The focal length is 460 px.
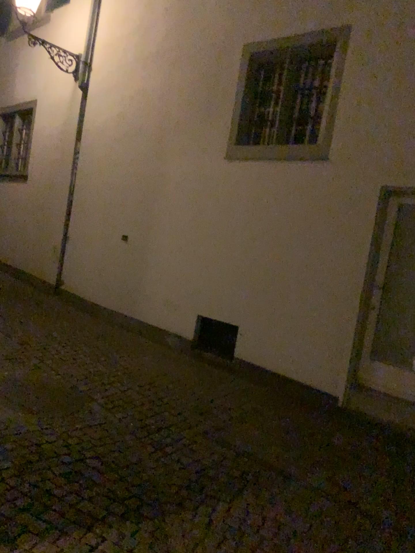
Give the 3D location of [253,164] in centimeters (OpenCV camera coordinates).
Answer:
(50, -115, 495)

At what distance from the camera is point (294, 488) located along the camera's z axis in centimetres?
301

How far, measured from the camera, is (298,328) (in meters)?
4.57

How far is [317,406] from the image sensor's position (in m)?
4.33

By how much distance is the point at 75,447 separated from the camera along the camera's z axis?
3.13 metres

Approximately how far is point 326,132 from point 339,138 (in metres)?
0.15

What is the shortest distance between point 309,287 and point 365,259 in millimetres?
597

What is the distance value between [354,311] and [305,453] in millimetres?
1447

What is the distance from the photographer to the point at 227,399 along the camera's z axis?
431 centimetres

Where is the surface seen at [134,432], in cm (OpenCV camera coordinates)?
(-55, 123, 350)

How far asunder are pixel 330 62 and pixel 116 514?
436 cm

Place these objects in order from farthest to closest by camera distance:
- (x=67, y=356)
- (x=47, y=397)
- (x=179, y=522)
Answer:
(x=67, y=356) > (x=47, y=397) > (x=179, y=522)

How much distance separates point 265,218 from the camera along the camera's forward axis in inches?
191

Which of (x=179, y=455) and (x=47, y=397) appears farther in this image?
(x=47, y=397)

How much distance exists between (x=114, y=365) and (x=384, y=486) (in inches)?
112

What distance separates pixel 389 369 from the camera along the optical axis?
13.9 ft

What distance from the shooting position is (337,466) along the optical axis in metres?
3.34

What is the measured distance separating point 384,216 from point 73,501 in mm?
3373

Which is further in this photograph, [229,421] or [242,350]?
[242,350]

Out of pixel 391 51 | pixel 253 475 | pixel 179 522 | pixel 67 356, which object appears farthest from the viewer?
pixel 67 356

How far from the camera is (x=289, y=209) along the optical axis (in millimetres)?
4707

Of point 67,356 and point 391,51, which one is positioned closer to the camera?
point 391,51

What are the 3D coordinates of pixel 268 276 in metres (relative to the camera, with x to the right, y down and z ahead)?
(0.64, 0.06, 4.82)
